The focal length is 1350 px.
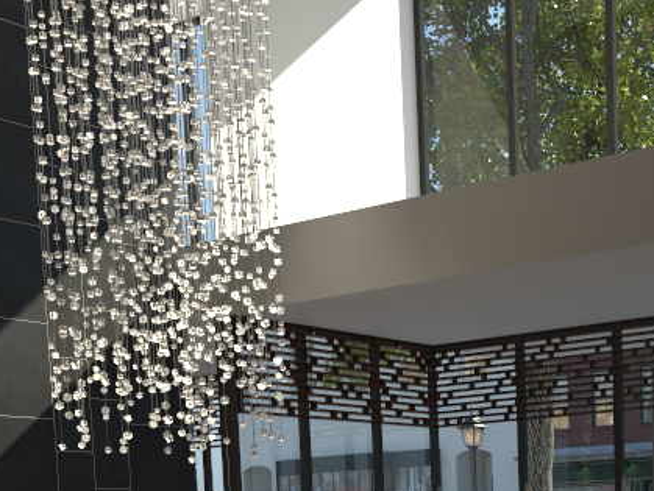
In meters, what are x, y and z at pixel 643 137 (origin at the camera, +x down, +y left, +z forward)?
(-0.77, -2.29, 10.31)

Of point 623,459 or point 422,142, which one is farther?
point 422,142

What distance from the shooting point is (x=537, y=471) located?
1047cm

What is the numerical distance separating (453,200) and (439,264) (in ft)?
1.22

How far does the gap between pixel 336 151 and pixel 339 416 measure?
1.95 m

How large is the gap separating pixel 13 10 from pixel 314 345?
9.67 ft

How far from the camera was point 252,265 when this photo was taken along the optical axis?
31.1 feet

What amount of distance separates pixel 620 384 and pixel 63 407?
4.33 m

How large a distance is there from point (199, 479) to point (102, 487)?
0.81m

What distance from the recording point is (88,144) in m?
7.71

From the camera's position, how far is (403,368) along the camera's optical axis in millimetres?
10876

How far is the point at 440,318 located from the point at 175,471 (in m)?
2.22

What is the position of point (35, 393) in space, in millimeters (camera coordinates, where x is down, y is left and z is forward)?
(868, 1727, 8357)

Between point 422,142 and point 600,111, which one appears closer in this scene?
point 600,111

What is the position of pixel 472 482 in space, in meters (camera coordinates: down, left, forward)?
(1.81, -1.14, 10.86)

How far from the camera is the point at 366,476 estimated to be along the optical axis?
10.5m

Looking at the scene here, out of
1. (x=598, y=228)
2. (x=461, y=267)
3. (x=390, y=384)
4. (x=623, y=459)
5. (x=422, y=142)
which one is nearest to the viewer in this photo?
(x=598, y=228)

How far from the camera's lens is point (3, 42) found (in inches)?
344

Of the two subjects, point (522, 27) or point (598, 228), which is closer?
point (598, 228)

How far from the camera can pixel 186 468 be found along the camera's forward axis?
913 cm

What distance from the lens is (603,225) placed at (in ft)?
25.4

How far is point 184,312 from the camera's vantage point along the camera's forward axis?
288 inches

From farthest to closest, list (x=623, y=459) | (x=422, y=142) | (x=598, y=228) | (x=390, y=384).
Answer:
(x=422, y=142), (x=390, y=384), (x=623, y=459), (x=598, y=228)
